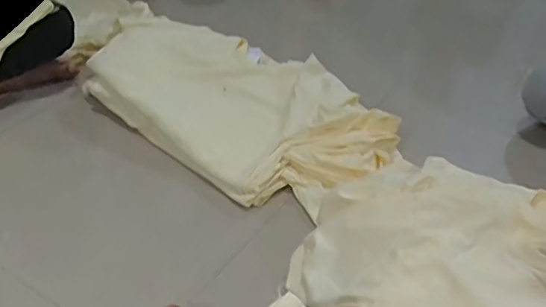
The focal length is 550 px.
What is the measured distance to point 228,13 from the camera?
1.746 metres

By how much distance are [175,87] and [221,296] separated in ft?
1.525

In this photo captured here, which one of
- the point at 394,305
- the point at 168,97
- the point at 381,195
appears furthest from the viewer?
the point at 168,97

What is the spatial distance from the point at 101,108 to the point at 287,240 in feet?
1.709

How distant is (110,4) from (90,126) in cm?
60.7

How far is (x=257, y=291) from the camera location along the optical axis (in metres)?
0.825

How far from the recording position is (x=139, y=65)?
1.132 metres

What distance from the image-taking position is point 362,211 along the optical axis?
0.790 meters

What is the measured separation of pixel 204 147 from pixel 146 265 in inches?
9.99

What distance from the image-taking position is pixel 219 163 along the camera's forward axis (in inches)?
39.39

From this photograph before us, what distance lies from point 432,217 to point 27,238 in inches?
25.64

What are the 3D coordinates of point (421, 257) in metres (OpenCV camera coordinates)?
(0.197, 0.138, 0.731)

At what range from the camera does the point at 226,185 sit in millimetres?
974

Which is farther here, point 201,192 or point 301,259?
point 201,192

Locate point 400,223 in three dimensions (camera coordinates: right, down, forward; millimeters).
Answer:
(176, 97, 759)

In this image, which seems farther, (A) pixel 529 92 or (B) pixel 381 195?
(A) pixel 529 92

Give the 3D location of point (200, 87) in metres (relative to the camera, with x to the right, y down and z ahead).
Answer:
(-0.149, -0.135, 1.129)

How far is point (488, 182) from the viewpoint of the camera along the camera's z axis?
829 millimetres

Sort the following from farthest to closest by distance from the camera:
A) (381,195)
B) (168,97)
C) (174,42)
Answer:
(174,42)
(168,97)
(381,195)

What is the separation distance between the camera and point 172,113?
3.505 ft

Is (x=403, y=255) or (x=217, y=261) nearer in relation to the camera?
(x=403, y=255)

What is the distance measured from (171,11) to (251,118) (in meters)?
0.877

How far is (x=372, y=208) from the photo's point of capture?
78.4 centimetres
